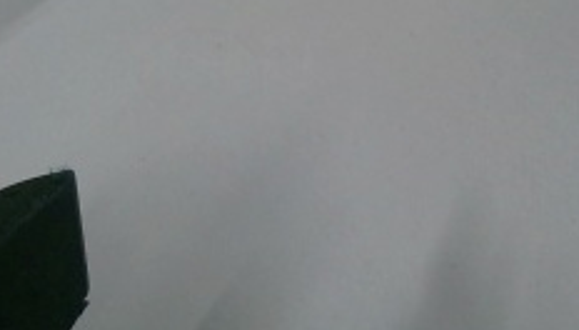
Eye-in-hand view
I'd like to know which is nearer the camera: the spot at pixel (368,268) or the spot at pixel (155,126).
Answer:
the spot at pixel (368,268)
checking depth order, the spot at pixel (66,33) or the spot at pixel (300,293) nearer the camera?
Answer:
the spot at pixel (300,293)
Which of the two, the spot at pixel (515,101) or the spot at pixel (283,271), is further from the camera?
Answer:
the spot at pixel (515,101)
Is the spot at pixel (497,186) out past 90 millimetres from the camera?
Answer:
yes
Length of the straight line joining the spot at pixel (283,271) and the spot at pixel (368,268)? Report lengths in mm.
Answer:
22 millimetres
